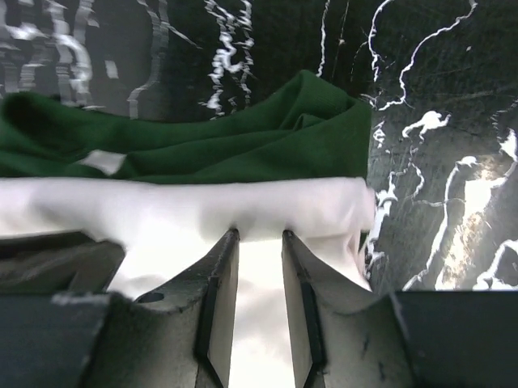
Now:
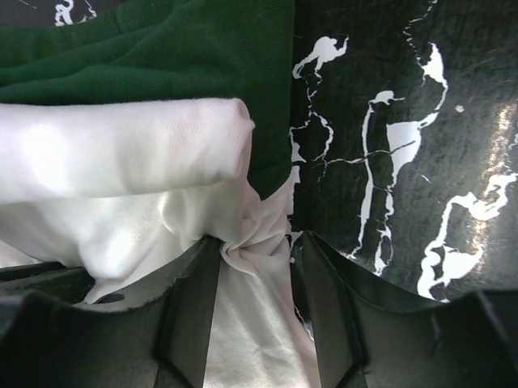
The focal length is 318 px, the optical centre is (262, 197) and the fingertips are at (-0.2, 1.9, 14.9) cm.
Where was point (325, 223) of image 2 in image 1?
[403, 249]
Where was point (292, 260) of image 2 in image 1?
[368, 275]
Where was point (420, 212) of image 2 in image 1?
[479, 248]
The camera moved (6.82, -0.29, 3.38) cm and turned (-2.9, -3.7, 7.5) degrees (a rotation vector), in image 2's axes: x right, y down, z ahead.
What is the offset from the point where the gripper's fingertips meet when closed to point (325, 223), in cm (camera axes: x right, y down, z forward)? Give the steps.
Match in image 1: (403, 249)
Lens distortion: small
With the camera's turn undone = (403, 249) rotated by (2.9, 3.7, -7.5) degrees = (432, 213)
Disparity in x = 432 - 325 = 107 px
Pixels from centre = 432 - 262 = 170 px
Depth = (focal length · move right - pixels from centre · move ahead) / disparity = (318 · 6.82 - 170 · 3.38) / 107 = (2168.76 - 574.6) / 107 = 1594.16 / 107 = 14.9 cm
Right of the camera = (x - centre x) · depth / focal length = (325 - 262) · 14.9 / 318 = 3.0 cm
Down from the camera = (y - centre y) · depth / focal length = (223 - 197) · 14.9 / 318 = 1.2 cm
From the fingertips = (right, down, depth) - fingertips = (3.0, 1.2, 14.9) - (-0.2, 1.9, 14.9) = (3.2, -0.7, 0.0) cm
Between the fingers? maybe
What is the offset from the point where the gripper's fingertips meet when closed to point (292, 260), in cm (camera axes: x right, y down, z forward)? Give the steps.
Match in image 1: (368, 275)
Lens distortion: small
With the camera's turn undone = (368, 275) rotated by (2.9, 3.7, -7.5) degrees = (399, 244)
Disparity in x = 399 - 292 = 107 px
Pixels from centre = 399 - 262 = 137 px
Depth = (focal length · move right - pixels from centre · move ahead) / disparity = (318 · 6.82 - 137 · 3.38) / 107 = (2168.76 - 463.06) / 107 = 1705.7 / 107 = 15.9 cm
Right of the camera = (x - centre x) · depth / focal length = (292 - 262) · 15.9 / 318 = 1.5 cm
Down from the camera = (y - centre y) · depth / focal length = (260 - 197) · 15.9 / 318 = 3.2 cm
From the fingertips = (right, down, depth) - fingertips = (1.5, 3.2, 15.9) - (-0.2, 1.9, 14.9) = (1.7, 1.3, 1.0) cm
Between the fingers? maybe
